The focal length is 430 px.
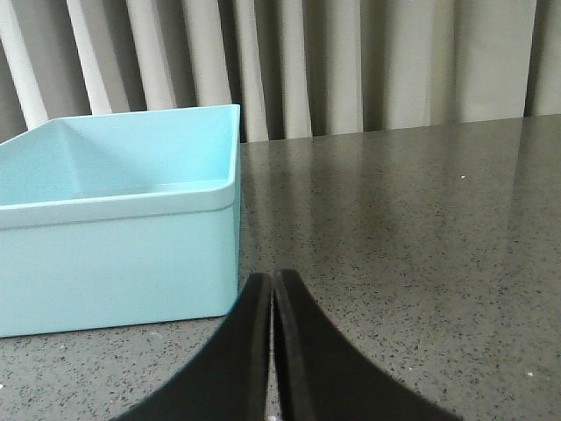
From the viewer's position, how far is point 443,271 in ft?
1.136

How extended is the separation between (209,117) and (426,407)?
52.2cm

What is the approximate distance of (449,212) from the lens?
44.6 centimetres

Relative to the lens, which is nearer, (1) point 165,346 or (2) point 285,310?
(2) point 285,310

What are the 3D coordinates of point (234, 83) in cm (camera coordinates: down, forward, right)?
(-18.8, 75.6, -8.2)

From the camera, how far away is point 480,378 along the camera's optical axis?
245mm

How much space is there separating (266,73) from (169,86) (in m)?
0.166

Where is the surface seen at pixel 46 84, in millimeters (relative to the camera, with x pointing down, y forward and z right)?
(-177, 723, -391)

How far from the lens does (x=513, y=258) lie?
1.176ft

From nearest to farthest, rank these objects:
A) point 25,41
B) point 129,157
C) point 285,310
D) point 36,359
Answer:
point 285,310 → point 36,359 → point 129,157 → point 25,41

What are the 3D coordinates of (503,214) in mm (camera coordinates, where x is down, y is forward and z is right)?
(23, 433, 222)

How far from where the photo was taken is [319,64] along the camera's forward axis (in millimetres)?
744

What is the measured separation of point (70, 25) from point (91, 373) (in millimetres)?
637

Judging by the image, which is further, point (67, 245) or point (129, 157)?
point (129, 157)

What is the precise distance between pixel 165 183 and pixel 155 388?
36.3 centimetres

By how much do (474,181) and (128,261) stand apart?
41.2cm

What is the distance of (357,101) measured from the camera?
74.8 centimetres

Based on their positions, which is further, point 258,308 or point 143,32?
point 143,32

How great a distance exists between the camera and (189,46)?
72.2 centimetres

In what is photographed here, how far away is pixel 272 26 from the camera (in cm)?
71.5

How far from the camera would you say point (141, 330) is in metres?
0.304

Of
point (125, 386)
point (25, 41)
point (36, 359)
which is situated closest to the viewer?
point (125, 386)

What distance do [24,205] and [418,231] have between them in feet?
1.065
